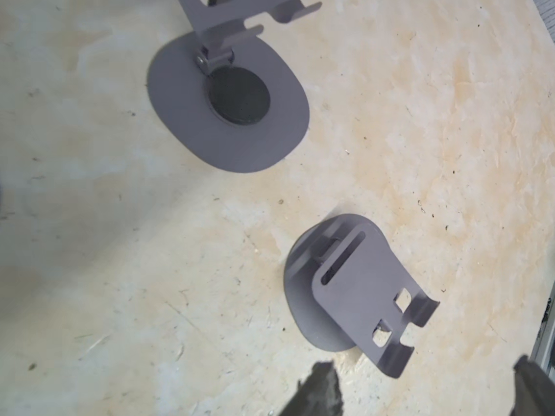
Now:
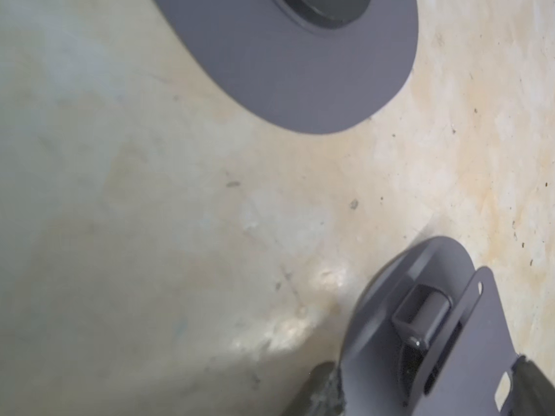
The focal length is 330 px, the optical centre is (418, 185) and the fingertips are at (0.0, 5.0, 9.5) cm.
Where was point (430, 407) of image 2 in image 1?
[328, 291]
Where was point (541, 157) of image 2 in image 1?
[443, 154]
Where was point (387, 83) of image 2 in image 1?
[291, 139]
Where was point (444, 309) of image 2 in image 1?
[338, 246]
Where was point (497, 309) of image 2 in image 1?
[382, 244]
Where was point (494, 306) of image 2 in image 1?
[378, 242]
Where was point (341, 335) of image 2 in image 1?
[283, 264]
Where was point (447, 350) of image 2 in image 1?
[340, 265]
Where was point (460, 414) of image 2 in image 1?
[361, 304]
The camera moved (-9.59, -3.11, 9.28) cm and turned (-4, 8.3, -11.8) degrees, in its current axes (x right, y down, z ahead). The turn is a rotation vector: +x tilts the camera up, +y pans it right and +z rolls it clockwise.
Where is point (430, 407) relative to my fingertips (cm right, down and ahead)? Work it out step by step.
Same point in image 1: (328, 291)
Lens distortion: small
With the camera's turn undone = (328, 291) rotated by (4, -8.3, 11.8) degrees = (258, 245)
Shift in x = 258 - 430 = -172 px
Pixels from centre = 258 - 418 = -160 px
Depth = (focal length * move right - pixels from centre * move ahead) / shift = (330 * (-9.59) - (-160) * 9.28) / (-172) = (-3164.7 - (-1484.8)) / (-172) = -1679.9 / (-172) = 9.8 cm
Right of the camera: about 0.3 cm
Down from the camera: about 6.1 cm
From the fingertips = (right, down, depth) - fingertips = (0.3, 6.1, 9.8) - (0.0, 5.0, 9.5) = (0.3, 1.1, 0.3) cm
Between the fingers? maybe
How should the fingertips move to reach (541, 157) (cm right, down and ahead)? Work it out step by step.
Same point in image 1: (443, 154)
Lens distortion: small
With the camera's turn undone = (443, 154) rotated by (4, -8.3, 11.8) degrees = (404, 132)
Shift in x = 404 - 541 = -137 px
Pixels from centre = 404 - 418 = -14 px
Depth = (focal length * move right - pixels from centre * move ahead) / shift = (330 * (-9.59) - (-14) * 9.28) / (-137) = (-3164.7 - (-129.92)) / (-137) = -3034.78 / (-137) = 22.2 cm
Right of the camera = (x - centre x) * depth / focal length = (541 - 418) * 22.2 / 330 = 8.3 cm
Down from the camera = (y - centre y) * depth / focal length = (157 - 185) * 22.2 / 330 = -1.9 cm
From the fingertips = (right, down, depth) - fingertips = (8.3, -1.9, 22.2) - (0.0, 5.0, 9.5) = (8.3, -6.9, 12.7) cm
Between the fingers? no
